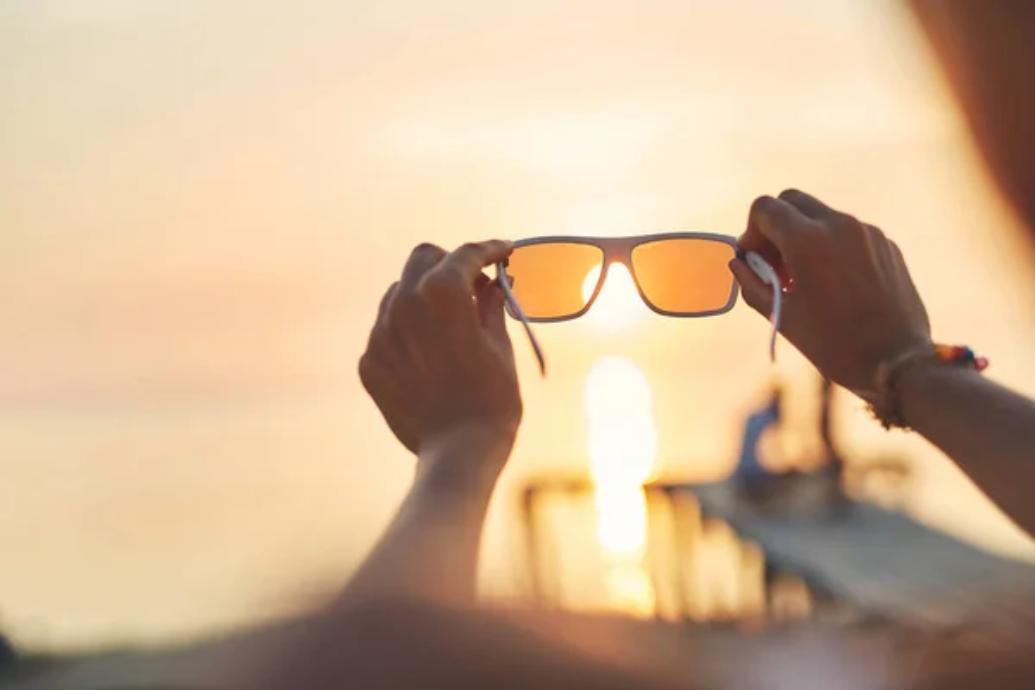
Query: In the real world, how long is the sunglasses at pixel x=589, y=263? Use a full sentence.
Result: The longest measurement of the sunglasses at pixel x=589, y=263 is around 141 mm.
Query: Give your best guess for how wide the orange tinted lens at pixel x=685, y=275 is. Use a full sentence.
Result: The orange tinted lens at pixel x=685, y=275 has a width of 62 mm.
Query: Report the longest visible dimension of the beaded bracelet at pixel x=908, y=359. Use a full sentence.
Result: Based on the photo, the length of the beaded bracelet at pixel x=908, y=359 is estimated at 59 mm.
